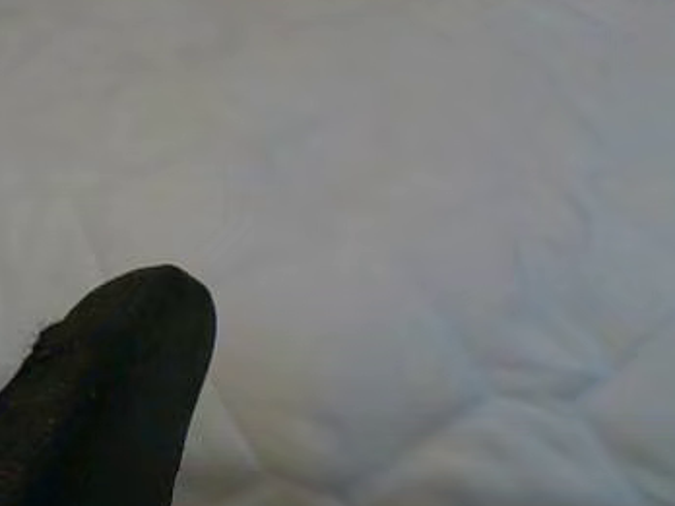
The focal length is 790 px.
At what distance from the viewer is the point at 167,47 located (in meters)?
0.580

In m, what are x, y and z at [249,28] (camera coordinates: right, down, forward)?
(-0.064, -0.164, 0.584)

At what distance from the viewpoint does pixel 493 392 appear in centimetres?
31.8

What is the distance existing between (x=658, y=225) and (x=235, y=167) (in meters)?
0.228

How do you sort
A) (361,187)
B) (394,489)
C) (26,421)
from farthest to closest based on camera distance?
1. (361,187)
2. (394,489)
3. (26,421)

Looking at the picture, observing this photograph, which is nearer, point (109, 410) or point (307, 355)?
point (109, 410)

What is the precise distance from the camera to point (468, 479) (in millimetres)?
307

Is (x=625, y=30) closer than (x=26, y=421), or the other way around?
(x=26, y=421)

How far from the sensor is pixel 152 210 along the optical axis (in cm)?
43.2

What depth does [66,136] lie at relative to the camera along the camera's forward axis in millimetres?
505

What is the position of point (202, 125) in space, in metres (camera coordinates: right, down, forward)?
(-0.082, -0.078, 0.489)

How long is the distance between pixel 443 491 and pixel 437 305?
0.081m

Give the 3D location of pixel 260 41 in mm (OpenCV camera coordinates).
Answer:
(-54, -149, 564)

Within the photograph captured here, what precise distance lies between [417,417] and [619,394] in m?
0.081

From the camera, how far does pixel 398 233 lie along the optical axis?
0.382 m

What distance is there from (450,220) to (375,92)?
134 mm

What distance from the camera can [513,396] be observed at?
31.5 cm

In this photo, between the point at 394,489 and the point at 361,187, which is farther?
the point at 361,187

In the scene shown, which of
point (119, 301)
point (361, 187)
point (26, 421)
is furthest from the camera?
point (361, 187)

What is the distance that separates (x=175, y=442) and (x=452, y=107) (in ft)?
1.281

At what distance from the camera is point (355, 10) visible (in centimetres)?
57.8

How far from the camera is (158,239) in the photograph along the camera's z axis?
16.28 inches

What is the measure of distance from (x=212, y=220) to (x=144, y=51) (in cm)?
22.4
